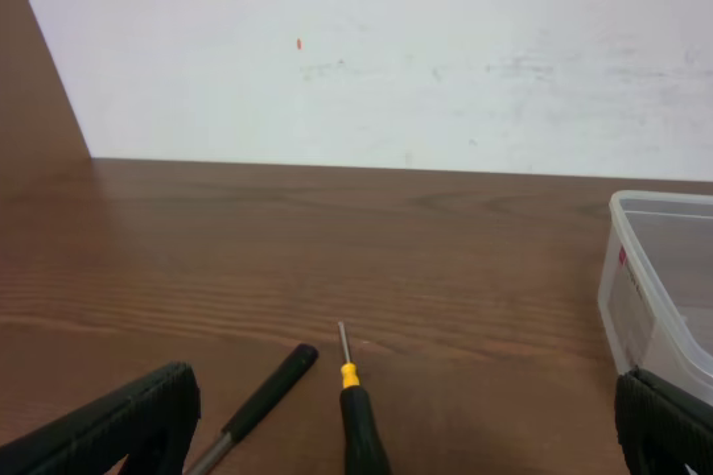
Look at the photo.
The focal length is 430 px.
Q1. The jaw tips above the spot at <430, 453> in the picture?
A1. yes

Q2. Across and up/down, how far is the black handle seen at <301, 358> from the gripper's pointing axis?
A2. left by 76 millimeters, down by 140 millimeters

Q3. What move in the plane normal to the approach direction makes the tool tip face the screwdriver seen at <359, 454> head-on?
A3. left by 27 millimeters, down by 145 millimeters

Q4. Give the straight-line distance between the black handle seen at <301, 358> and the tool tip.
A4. 231 millimeters

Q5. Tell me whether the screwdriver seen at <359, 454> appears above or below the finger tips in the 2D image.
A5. below

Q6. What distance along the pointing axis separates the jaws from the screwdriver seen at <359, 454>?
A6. 93 millimeters

